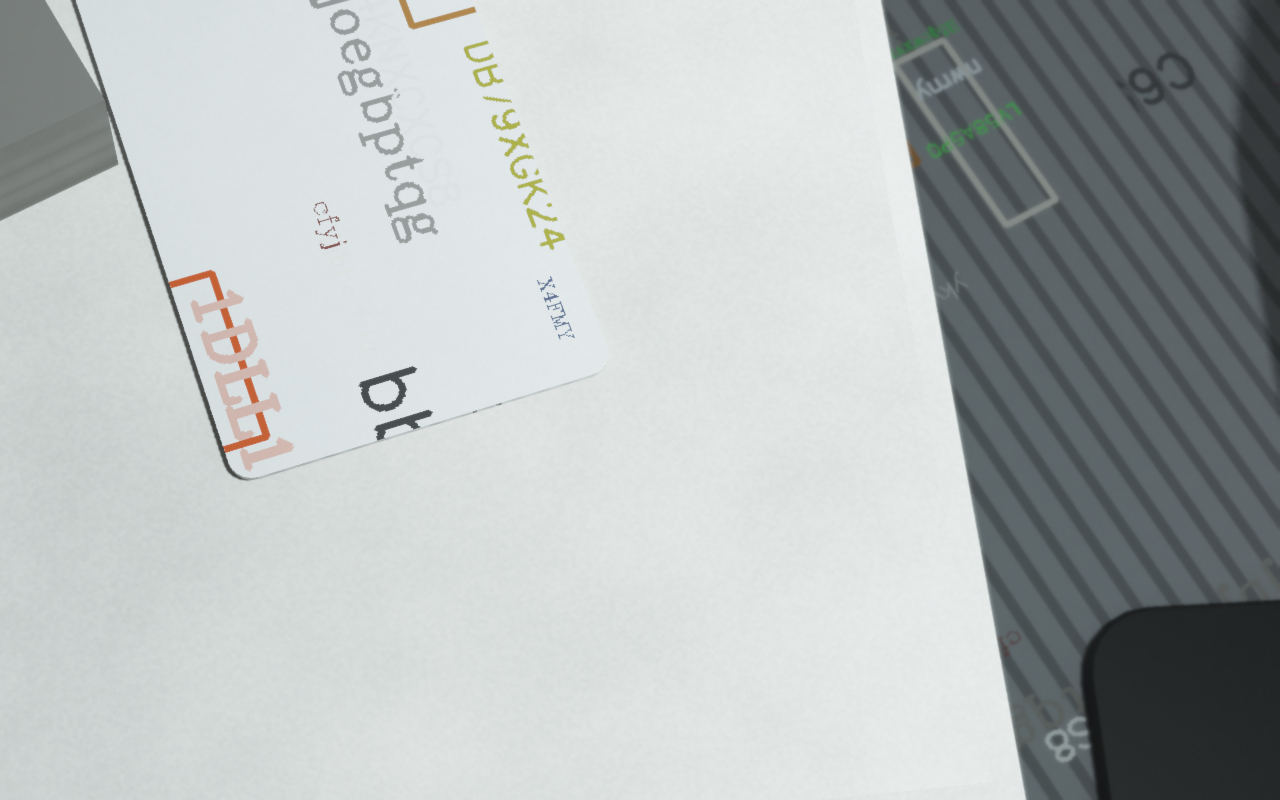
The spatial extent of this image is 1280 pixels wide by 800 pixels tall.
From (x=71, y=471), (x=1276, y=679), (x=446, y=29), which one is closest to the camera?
(x=71, y=471)

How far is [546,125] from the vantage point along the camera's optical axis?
0.385 metres

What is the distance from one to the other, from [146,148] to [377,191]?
3.3 centimetres

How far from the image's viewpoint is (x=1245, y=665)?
92.9 centimetres

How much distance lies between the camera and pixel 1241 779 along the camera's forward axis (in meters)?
0.913

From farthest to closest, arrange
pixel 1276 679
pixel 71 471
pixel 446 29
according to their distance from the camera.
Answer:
pixel 1276 679 → pixel 446 29 → pixel 71 471

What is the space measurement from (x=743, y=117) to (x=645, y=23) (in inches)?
0.81

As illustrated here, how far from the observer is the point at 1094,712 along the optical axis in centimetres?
91.9

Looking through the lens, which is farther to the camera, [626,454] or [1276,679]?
[1276,679]

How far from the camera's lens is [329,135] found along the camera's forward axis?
38.0 centimetres

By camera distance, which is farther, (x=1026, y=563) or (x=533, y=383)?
(x=1026, y=563)

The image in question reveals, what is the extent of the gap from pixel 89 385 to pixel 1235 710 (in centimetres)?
63.3

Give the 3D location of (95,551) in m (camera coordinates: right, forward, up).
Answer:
(-0.072, 0.355, -0.020)

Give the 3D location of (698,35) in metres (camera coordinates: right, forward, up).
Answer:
(0.009, 0.392, 0.053)

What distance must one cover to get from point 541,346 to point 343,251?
3.1 cm

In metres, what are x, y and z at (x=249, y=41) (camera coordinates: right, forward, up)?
(-0.056, 0.385, 0.051)

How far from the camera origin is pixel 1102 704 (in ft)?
3.015

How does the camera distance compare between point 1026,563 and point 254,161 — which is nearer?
point 254,161

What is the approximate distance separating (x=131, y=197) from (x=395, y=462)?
0.177ft

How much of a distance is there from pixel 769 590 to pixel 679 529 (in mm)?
15

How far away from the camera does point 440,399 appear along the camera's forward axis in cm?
36.6

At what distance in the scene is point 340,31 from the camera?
1.269 feet

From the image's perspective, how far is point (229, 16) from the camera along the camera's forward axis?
38.6 centimetres
